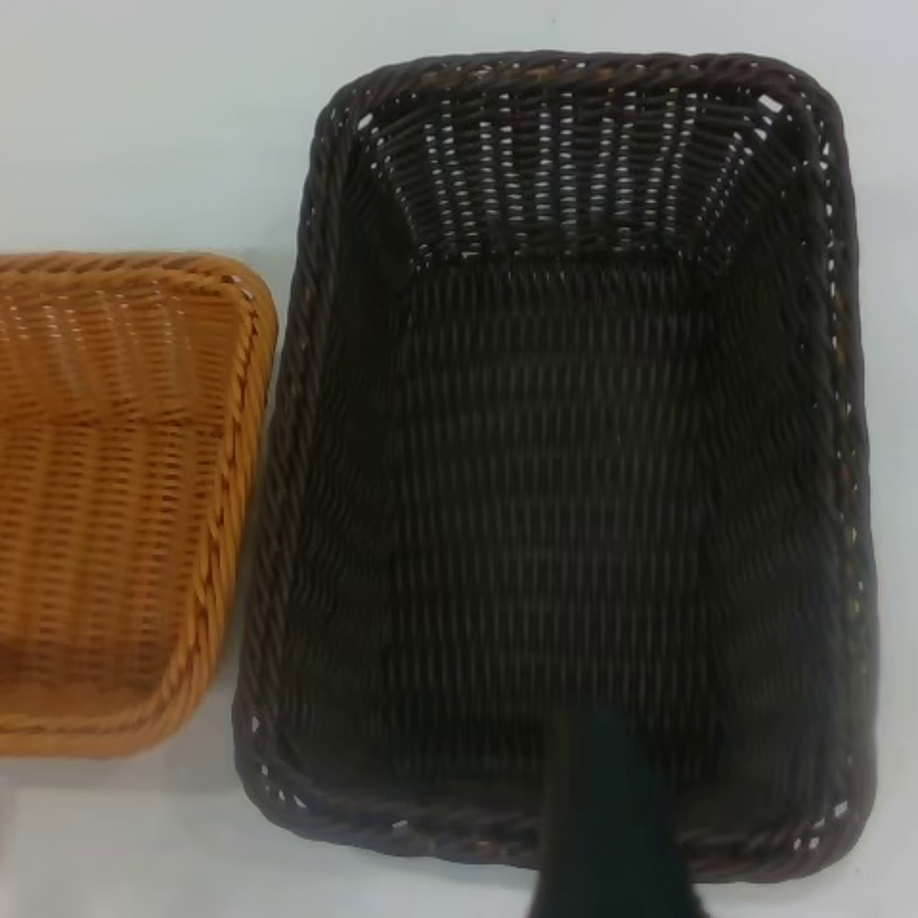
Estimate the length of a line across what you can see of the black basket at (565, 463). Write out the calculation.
Actual size ≈ 20.0 cm
Opposite edges: (269, 455), (866, 471)
Size in pixels = √((866 − 269)² + (471 − 455)²) = 597 px
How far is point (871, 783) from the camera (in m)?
0.347
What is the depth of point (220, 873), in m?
0.460
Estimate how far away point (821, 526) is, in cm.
38.2
